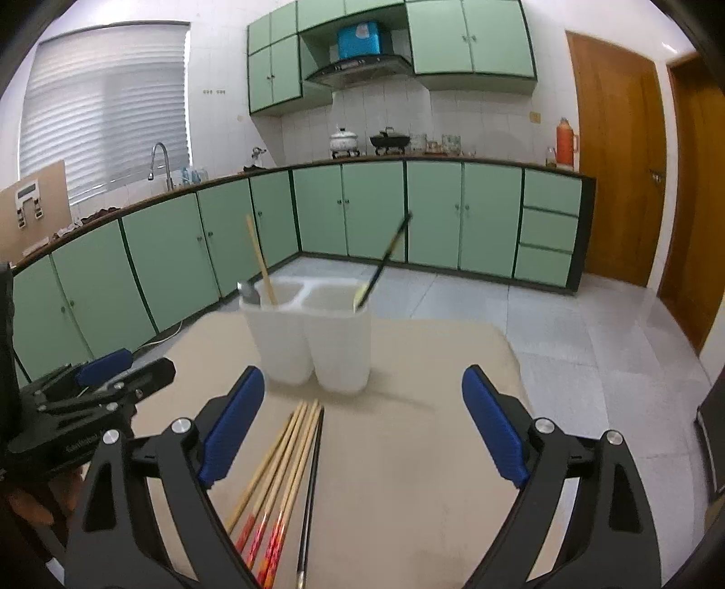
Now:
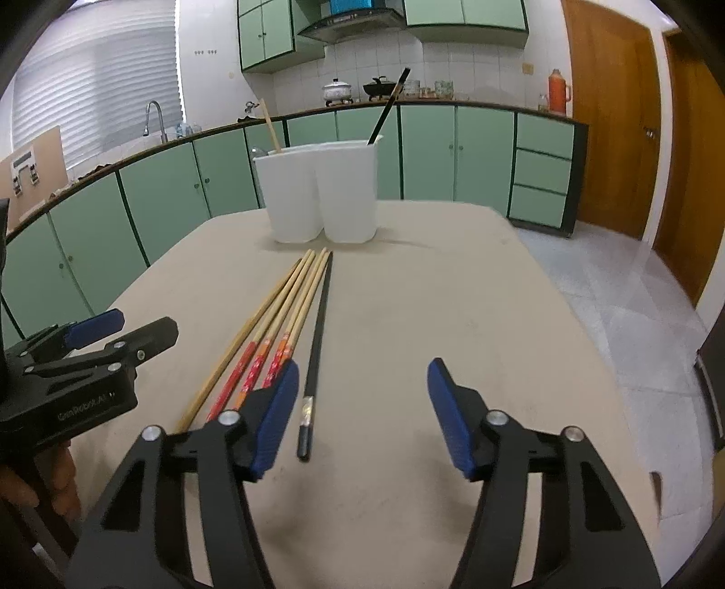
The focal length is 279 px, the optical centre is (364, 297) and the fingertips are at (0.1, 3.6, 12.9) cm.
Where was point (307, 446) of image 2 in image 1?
out of view
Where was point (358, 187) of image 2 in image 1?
[349, 349]
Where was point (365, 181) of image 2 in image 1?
[355, 346]
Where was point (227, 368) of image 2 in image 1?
[233, 533]
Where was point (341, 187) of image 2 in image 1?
[330, 351]
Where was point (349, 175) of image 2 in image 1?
[340, 339]
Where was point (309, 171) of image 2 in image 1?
[300, 331]
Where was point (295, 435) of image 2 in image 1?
out of view
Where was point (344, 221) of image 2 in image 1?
[335, 376]
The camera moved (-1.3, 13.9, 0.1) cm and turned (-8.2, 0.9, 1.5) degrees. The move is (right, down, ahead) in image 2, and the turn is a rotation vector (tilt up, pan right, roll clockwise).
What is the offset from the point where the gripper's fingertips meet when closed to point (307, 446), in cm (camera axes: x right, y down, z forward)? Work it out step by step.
In image 1: out of view, so can't triangulate
Depth ≈ 13.8 cm
Right of the camera ≈ -3.2 cm
Down from the camera ≈ 8.4 cm
Offset = (right, down, depth) - fingertips = (-3.2, 8.4, 13.8) - (0.1, 3.6, 12.9) = (-3.3, 4.8, 0.9) cm
Between the fingers? no
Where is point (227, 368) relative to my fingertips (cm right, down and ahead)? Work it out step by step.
In image 1: (233, 533)
Lens distortion: too large to triangulate
Depth ≈ 19.2 cm
Right of the camera ≈ -10.6 cm
Down from the camera ≈ 5.5 cm
Offset = (right, down, depth) - fingertips = (-10.6, 5.5, 19.2) - (0.1, 3.6, 12.9) = (-10.7, 1.9, 6.3) cm
Between the fingers? no
